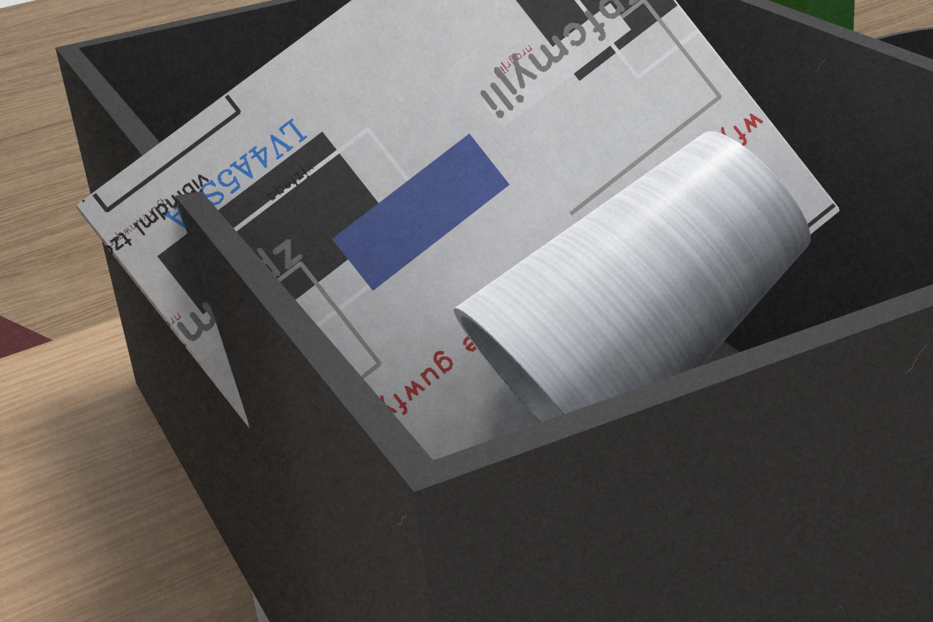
> Which one's further back, the cup at (640, 281) or the spot at (923, 52)? Tell me briefly.
Looks like the spot at (923, 52).
> Please identify which of the spot at (117, 20) and the spot at (258, 540) is nearest the camera. Tell me briefly.
The spot at (258, 540).
> How far away does the spot at (932, 615) sit from the point where this was shot? Tell me briefly.
About 39.6 cm from the camera.
> camera to the spot at (87, 489) longer than camera to the spot at (353, 287)? Yes or no?
yes
> Distance from the cup at (640, 281) to the spot at (117, 20)? Answer in a sentence.
I'd say 444.4 cm.
